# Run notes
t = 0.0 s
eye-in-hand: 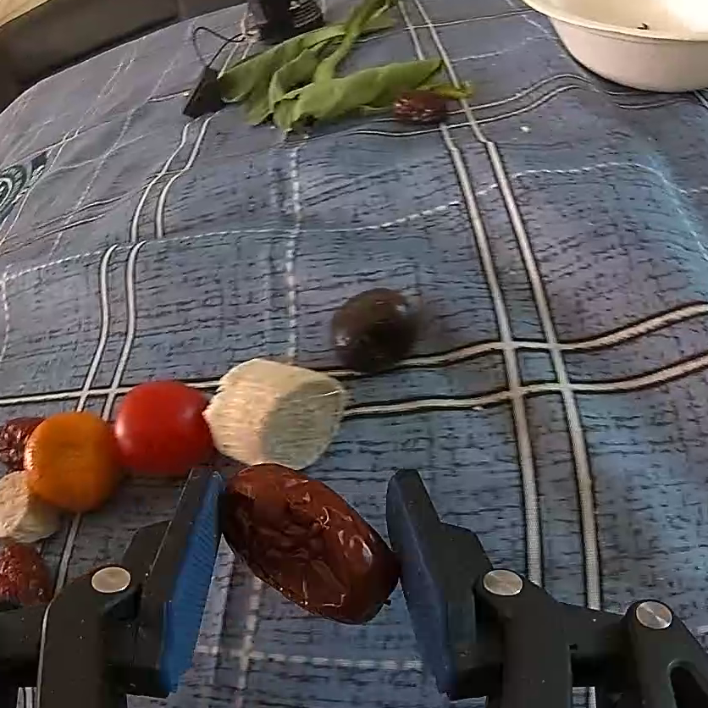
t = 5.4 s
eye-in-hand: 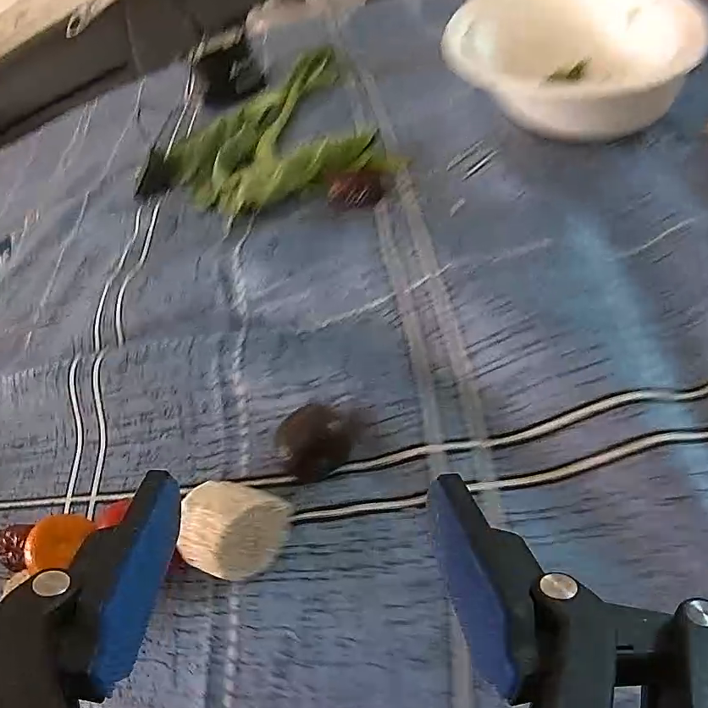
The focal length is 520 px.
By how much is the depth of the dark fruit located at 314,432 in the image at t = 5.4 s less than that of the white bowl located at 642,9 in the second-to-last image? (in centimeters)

5.0cm

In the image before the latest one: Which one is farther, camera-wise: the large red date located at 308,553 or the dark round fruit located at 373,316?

the dark round fruit

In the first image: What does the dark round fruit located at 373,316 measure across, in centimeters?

2.8cm

